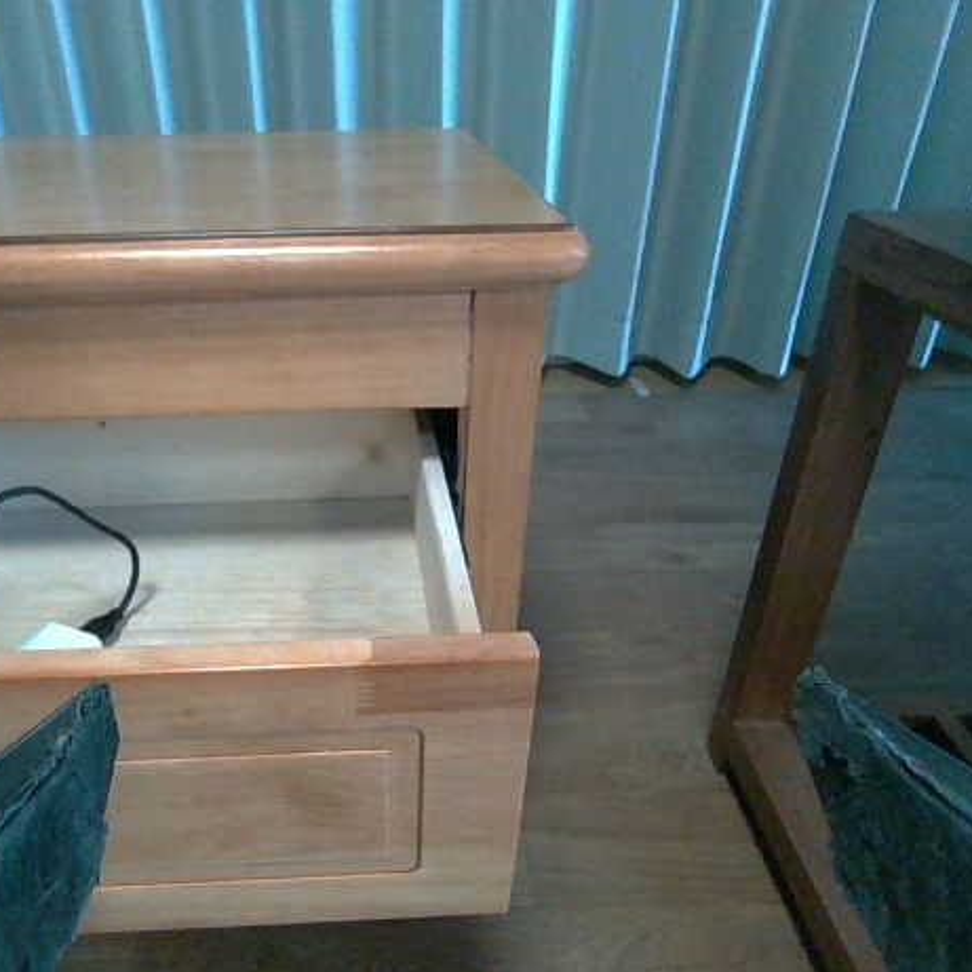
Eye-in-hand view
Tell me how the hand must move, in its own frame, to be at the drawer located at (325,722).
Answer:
It's 2.6 cm to the left, 13.4 cm down and 13.6 cm forward in the gripper's frame.
